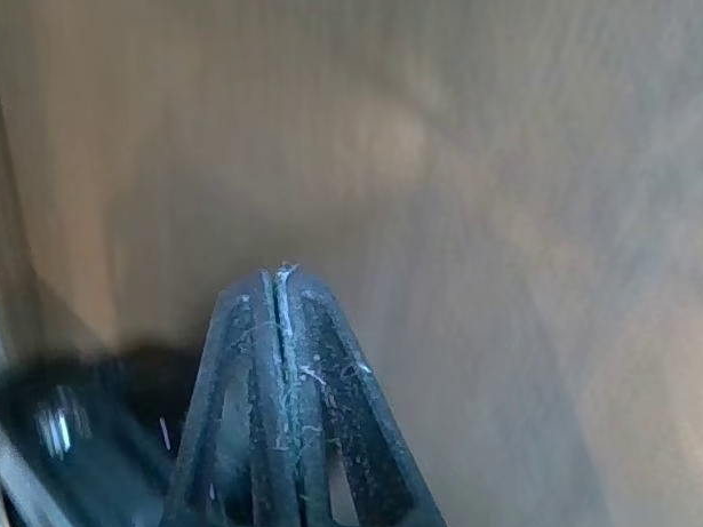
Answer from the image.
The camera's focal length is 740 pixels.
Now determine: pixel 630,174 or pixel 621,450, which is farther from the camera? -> pixel 621,450
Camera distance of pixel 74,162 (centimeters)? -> about 78.0 cm
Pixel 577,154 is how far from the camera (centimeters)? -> about 37.2 cm
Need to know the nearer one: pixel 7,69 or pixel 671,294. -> pixel 671,294
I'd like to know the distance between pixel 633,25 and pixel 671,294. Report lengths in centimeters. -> about 11.9 cm
